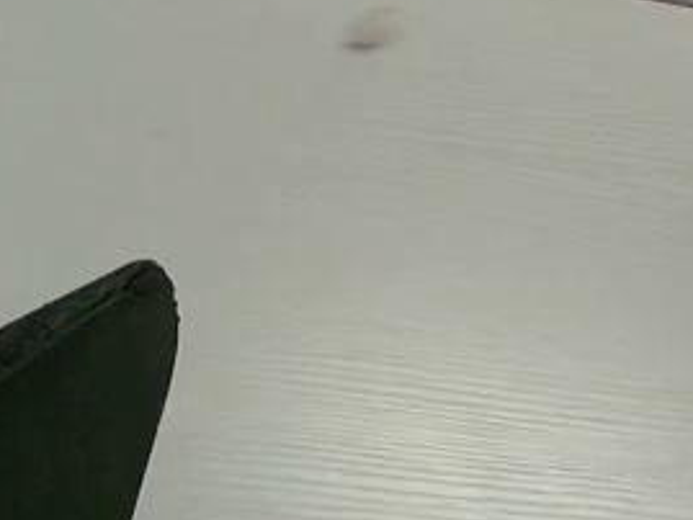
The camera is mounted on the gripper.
Which has more distance from the camera: pixel <537, 55> or pixel <163, 333>? Answer in JSON. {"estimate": "pixel <537, 55>"}
Which has more distance from the camera: pixel <488, 34> or pixel <542, 516>? Answer in JSON. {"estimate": "pixel <488, 34>"}
Is the camera more than 200 millimeters away from pixel <68, 93>? Answer in JSON. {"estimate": true}
What's the camera depth reading for pixel <233, 158>? (in mm) Answer in JSON. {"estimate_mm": 516}
How long would a straight line from pixel <68, 93> to pixel <163, 333> be? (in mm) Answer in JSON. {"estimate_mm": 404}
does the camera sit more than 1000 millimeters from pixel <539, 153>
Answer in JSON. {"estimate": false}
